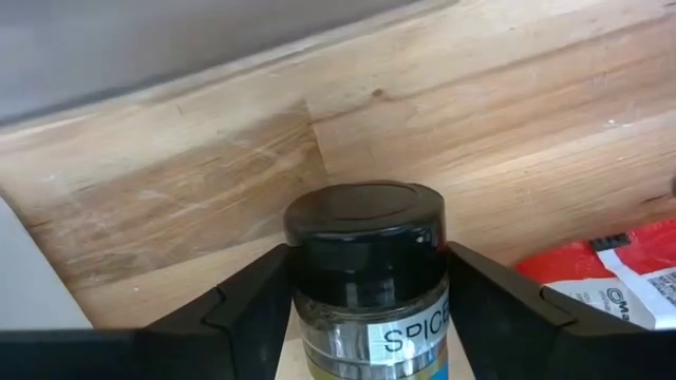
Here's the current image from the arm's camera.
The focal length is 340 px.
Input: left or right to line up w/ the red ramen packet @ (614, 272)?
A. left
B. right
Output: B. right
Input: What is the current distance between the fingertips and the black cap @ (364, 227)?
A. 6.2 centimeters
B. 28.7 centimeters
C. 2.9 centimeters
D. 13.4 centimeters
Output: C. 2.9 centimeters
